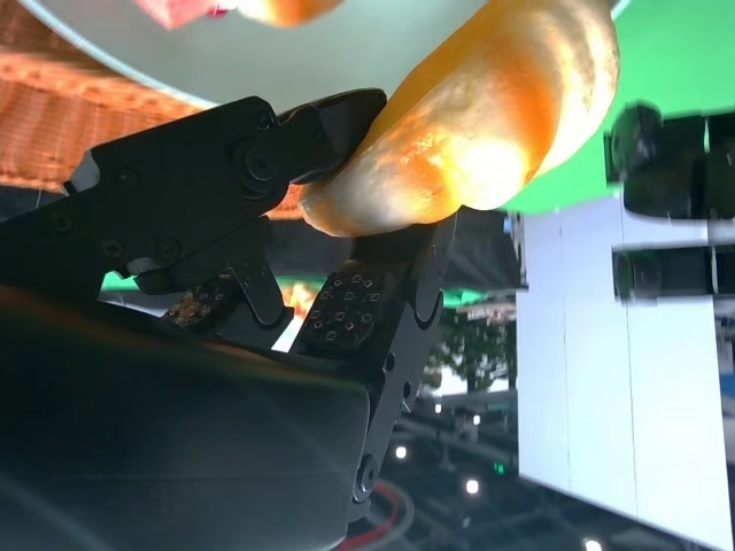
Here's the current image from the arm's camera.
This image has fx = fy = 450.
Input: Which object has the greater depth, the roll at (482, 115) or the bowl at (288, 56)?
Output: The bowl sits farther back.
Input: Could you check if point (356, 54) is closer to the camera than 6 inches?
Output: no
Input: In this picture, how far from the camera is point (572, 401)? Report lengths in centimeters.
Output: Looks like 234.4 centimeters.
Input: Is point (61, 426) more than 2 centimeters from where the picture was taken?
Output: yes
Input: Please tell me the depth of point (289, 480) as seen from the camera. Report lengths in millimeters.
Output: Point (289, 480) sits about 65 millimeters away.
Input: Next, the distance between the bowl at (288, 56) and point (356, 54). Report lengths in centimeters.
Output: Just about 3.7 centimeters.
